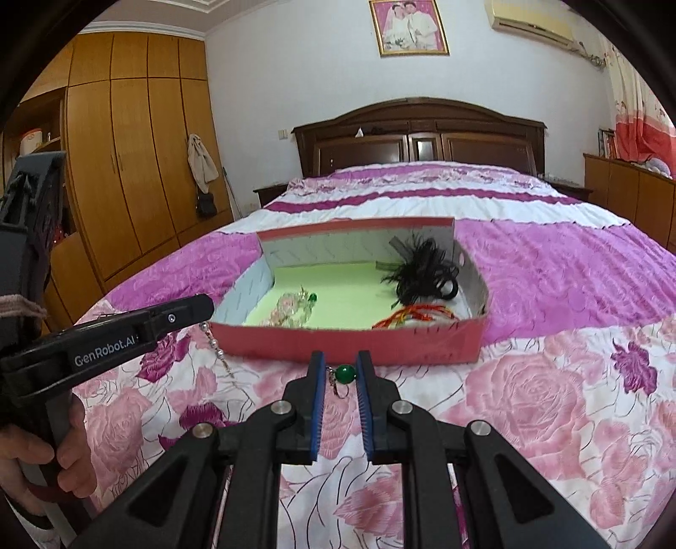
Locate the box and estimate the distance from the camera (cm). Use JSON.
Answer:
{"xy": [380, 346], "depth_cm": 20.6}

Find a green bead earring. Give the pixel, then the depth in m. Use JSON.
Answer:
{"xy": [346, 373], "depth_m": 0.115}

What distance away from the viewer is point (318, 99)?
5.443 feet

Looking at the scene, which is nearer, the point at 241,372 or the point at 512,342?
the point at 512,342

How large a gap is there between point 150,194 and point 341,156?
151.1 centimetres

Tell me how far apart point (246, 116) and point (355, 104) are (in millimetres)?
1000

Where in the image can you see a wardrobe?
(126, 169)

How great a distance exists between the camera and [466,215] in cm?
56.4

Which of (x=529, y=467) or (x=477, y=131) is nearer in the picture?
(x=529, y=467)

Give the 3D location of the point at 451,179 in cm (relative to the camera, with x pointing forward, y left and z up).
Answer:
(105.1, -52.9, 53.7)

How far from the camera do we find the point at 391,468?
138 mm

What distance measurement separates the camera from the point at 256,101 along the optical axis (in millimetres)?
1757

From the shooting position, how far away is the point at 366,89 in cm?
153.3

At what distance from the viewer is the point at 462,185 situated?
3.075 feet

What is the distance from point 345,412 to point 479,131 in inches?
81.63

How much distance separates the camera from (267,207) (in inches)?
39.48

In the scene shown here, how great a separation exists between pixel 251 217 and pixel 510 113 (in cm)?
200.2

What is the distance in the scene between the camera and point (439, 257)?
0.255m

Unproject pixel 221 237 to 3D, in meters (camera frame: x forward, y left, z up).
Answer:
(0.697, 0.345, 0.165)

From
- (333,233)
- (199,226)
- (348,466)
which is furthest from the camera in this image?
(199,226)
